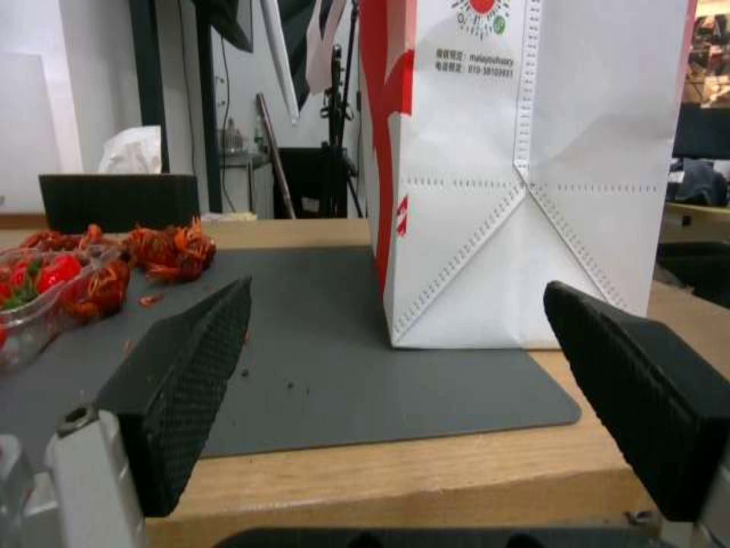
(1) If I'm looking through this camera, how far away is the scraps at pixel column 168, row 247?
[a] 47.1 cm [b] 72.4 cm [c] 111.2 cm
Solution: a
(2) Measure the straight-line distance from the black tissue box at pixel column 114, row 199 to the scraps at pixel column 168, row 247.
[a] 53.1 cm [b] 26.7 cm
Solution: b
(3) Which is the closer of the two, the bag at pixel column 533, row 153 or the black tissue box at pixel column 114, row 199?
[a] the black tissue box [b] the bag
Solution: b
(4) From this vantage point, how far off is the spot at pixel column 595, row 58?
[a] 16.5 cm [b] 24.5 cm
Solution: b
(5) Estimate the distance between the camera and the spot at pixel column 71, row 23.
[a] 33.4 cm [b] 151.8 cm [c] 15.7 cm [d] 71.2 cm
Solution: d
